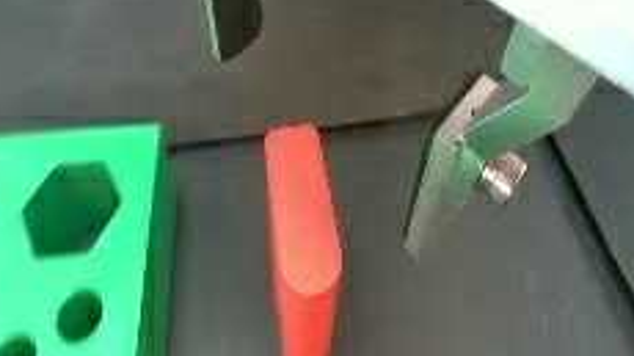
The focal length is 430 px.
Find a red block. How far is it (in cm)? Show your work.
Pixel: (307, 260)
Opposite edges: (275, 267), (341, 262)
Apparent size = sqrt((341 - 275)^2 + (267 - 262)^2) = 66 px
Physical size: about 2.5 cm
Distance from the camera = focal length * physical size / apparent size = 430 * 2.5 / 66 = 16.3 cm
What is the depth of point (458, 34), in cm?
31.8
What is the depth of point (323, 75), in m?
0.312
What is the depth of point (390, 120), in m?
0.327
